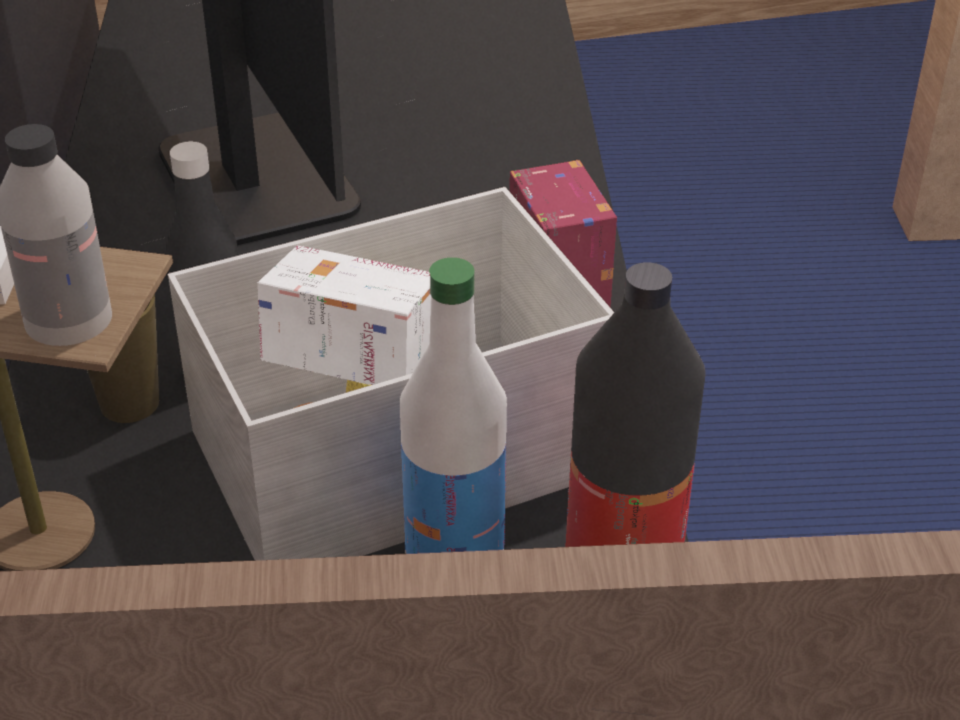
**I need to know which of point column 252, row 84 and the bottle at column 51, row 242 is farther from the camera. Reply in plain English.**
Point column 252, row 84 is the more distant one.

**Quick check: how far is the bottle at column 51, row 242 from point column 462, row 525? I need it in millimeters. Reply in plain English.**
Roughly 353 mm in a straight line.

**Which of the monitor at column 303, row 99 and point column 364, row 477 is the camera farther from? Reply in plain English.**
It would be the monitor at column 303, row 99.

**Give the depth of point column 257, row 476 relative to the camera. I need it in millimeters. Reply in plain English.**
Roughly 1124 mm.

